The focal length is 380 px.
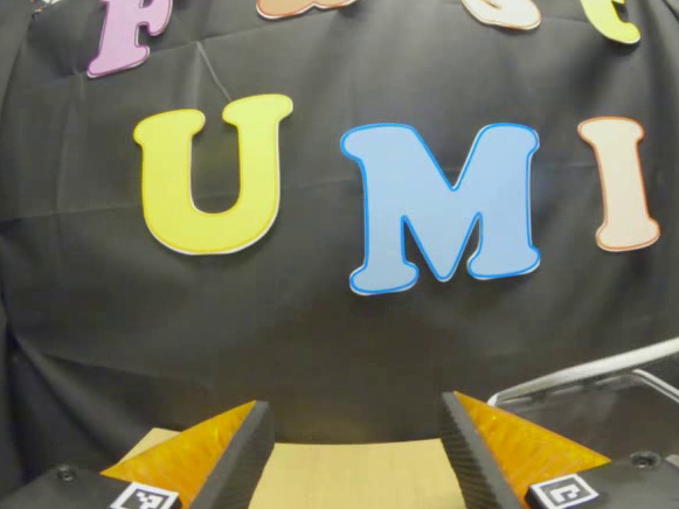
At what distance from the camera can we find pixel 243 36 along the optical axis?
74.3 cm

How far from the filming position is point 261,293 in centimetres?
69.9

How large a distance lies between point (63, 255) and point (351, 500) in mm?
869

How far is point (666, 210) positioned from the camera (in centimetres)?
67.3

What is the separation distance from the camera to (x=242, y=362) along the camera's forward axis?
697mm

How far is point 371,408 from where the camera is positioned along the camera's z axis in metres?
0.688

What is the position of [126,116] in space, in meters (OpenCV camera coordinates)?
(-0.529, -0.379, 0.755)

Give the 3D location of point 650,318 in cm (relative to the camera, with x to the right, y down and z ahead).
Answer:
(77.4, 19.6, 68.5)

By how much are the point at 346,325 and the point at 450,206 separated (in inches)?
12.83

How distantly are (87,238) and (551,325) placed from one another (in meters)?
1.065

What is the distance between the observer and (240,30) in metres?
0.743

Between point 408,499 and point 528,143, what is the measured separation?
80.7cm

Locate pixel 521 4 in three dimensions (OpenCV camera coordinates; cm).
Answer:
(49.4, -76.3, 70.2)

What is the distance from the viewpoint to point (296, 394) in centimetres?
69.1

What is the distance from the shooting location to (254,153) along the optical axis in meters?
0.735

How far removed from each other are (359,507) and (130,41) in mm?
1305

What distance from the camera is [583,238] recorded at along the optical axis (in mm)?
689

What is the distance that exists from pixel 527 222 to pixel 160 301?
2.551 feet
